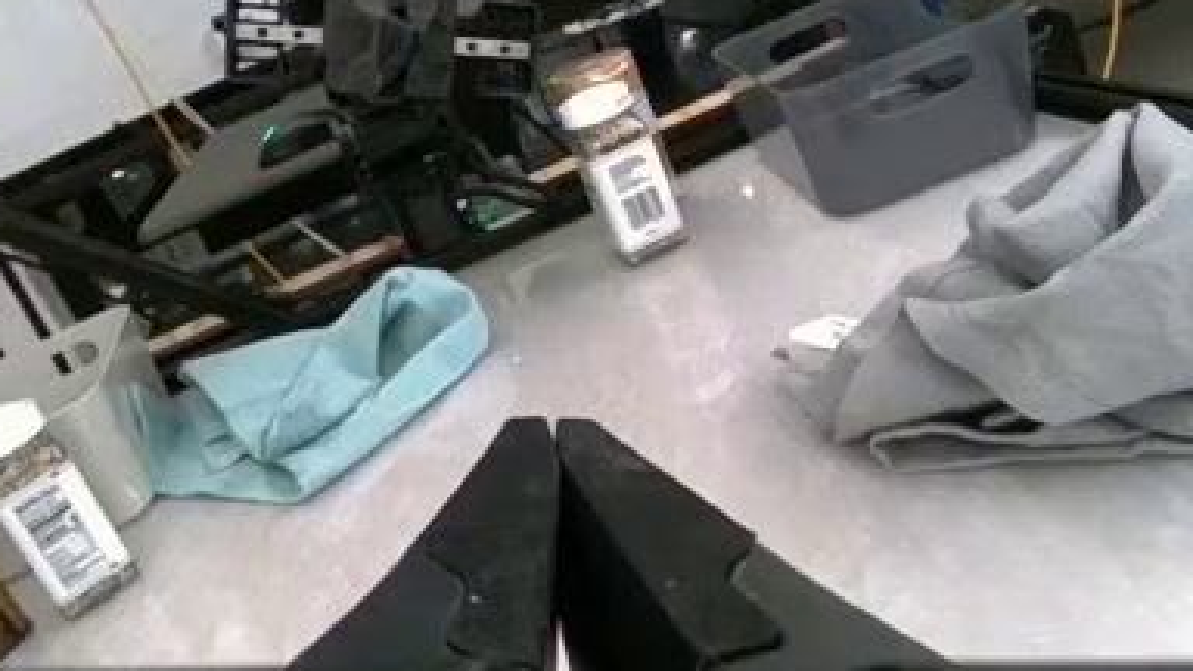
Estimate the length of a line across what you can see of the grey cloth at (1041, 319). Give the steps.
Real span ~ 11.2 cm
Edge pixels: (970, 205), (1128, 458)
Span in the image = sqrt((1128 - 970)**2 + (458 - 205)**2) = 298 px
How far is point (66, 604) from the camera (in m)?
0.509
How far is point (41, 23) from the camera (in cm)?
197.0
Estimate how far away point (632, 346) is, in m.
0.542
